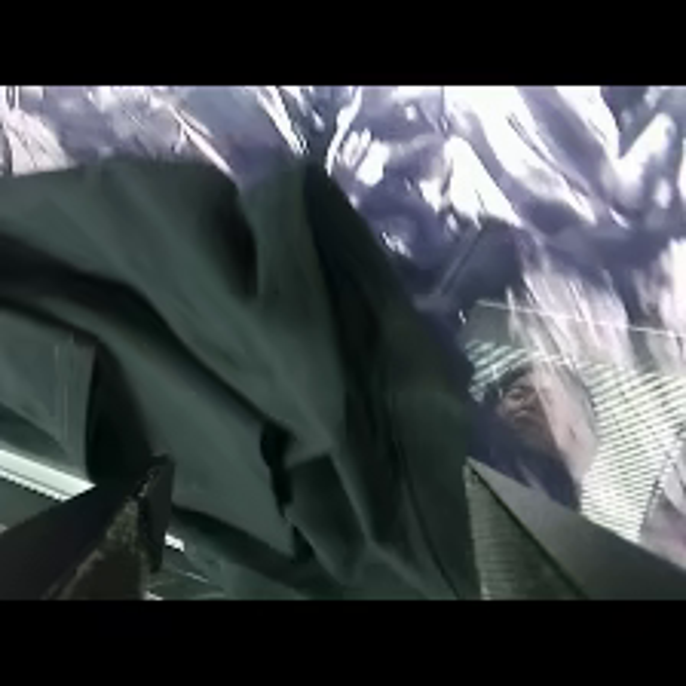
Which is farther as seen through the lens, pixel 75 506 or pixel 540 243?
pixel 540 243

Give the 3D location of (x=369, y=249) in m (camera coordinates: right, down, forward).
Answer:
(0.024, -0.046, 0.243)

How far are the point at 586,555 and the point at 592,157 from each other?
12.1 centimetres

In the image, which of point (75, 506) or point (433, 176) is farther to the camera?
point (433, 176)

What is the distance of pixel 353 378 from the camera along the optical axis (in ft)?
0.919

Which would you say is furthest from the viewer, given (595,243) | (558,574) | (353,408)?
(353,408)

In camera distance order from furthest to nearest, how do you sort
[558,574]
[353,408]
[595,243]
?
[353,408], [595,243], [558,574]

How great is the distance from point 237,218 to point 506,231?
0.323 ft

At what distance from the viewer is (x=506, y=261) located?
0.727ft

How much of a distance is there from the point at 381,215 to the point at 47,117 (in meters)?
0.141

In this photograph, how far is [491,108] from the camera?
193mm

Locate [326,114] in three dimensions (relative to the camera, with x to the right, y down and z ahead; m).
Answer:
(0.009, -0.083, 0.218)

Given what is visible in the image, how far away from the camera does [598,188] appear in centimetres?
19.3

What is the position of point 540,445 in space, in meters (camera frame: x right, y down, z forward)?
(0.092, 0.024, 0.266)

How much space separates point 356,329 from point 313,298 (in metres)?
0.020

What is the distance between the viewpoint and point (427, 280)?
24.1 cm

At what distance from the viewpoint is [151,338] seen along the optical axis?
12.75 inches

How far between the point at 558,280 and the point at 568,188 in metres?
0.031

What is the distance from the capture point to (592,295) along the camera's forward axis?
0.215 metres

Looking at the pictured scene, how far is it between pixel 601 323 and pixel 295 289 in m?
0.106

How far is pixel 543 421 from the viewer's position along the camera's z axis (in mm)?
257

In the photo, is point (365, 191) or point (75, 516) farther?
point (365, 191)

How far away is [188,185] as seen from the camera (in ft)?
0.849
